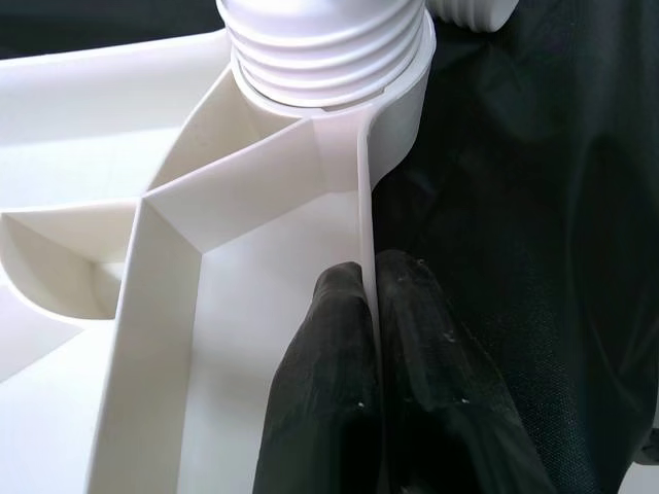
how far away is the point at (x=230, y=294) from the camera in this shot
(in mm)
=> 139 millimeters.
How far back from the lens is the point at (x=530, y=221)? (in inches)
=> 5.7 inches.
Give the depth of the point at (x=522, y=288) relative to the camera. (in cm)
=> 13.5 centimeters.
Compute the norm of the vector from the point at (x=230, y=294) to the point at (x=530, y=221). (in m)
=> 0.107 meters.
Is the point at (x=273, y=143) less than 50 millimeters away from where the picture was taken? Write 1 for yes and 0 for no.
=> 0
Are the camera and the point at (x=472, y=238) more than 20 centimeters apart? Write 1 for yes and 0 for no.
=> 0
